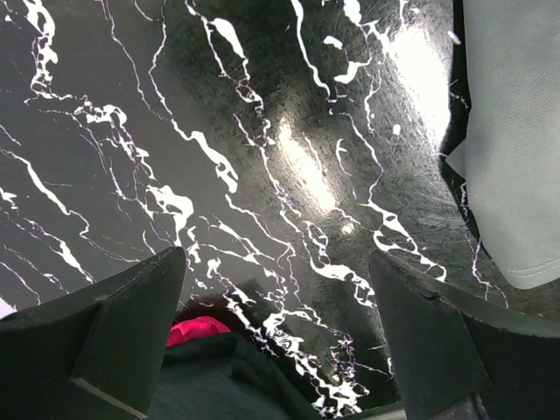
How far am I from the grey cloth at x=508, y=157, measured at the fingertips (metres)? Approximately 0.149 m.
